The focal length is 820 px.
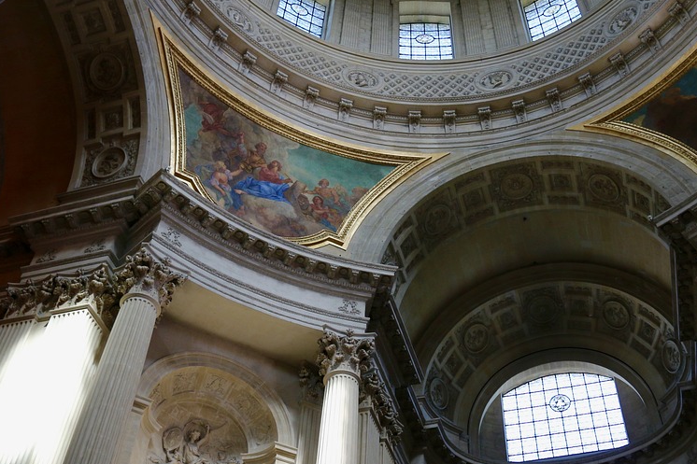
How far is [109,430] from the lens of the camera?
1023cm

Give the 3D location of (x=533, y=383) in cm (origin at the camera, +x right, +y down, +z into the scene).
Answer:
(475, 390, 2085)

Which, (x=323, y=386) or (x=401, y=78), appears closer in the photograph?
(x=323, y=386)

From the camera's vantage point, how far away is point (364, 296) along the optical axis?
1435 cm

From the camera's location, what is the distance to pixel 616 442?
1891 cm

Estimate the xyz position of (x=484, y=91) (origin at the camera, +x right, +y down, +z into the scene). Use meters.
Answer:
(3.15, -3.24, 18.79)

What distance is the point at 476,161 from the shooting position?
17438 mm

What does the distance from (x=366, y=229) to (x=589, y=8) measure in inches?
335

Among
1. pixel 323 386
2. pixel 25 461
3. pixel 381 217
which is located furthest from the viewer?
pixel 381 217

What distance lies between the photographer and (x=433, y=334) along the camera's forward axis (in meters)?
19.5

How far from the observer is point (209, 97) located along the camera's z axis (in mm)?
16105

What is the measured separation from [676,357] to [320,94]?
10.0 metres

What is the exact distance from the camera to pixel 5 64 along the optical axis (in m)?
15.1

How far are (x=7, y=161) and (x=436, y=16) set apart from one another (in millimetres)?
12159

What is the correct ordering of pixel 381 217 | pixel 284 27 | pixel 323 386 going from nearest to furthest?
pixel 323 386 < pixel 381 217 < pixel 284 27

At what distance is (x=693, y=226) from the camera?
525 inches

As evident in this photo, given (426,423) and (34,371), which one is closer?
(34,371)

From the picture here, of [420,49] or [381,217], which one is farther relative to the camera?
[420,49]

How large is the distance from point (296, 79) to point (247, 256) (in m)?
5.55

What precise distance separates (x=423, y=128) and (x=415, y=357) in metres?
5.43

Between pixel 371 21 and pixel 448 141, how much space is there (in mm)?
5299

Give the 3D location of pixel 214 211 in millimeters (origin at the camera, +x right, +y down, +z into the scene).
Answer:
(-2181, -334, 13436)

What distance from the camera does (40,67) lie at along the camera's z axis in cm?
1519
